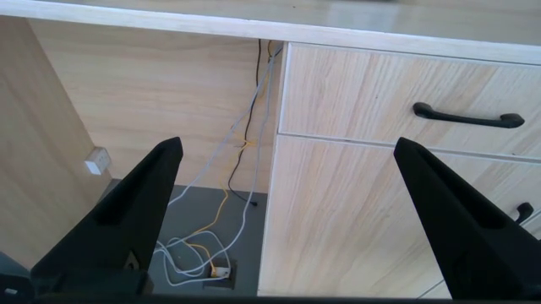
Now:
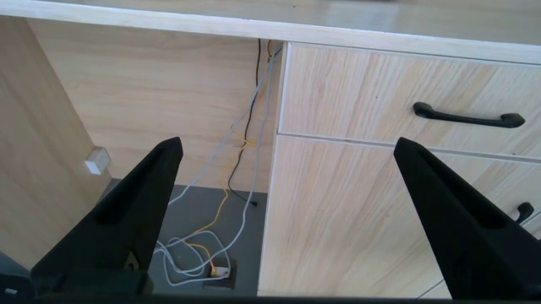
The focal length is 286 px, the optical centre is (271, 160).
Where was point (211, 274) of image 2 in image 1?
[211, 275]
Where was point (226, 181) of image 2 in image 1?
[226, 181]
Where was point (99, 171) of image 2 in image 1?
[99, 172]
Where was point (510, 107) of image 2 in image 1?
[510, 107]
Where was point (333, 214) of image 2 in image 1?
[333, 215]
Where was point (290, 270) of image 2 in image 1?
[290, 270]
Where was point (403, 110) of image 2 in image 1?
[403, 110]
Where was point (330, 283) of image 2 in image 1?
[330, 283]
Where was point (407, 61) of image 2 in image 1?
[407, 61]
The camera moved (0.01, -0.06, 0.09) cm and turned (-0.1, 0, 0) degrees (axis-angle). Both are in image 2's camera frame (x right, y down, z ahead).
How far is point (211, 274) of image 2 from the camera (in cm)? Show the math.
Same point in image 1: (211, 275)
Lens distortion: small
Without the rotation = (211, 275) rotated by (0.1, 0, 0) degrees = (211, 274)
Parallax in x = 211 − 211 = 0 px, too small to triangulate
Depth ≈ 112.8 cm
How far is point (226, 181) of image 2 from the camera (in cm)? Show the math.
Same point in image 1: (226, 181)
Lens distortion: small
Without the rotation = (226, 181) rotated by (0.1, 0, 0) degrees = (226, 180)
Parallax in y = 180 − 181 = -1 px, too small to triangulate
Depth ≈ 133.1 cm
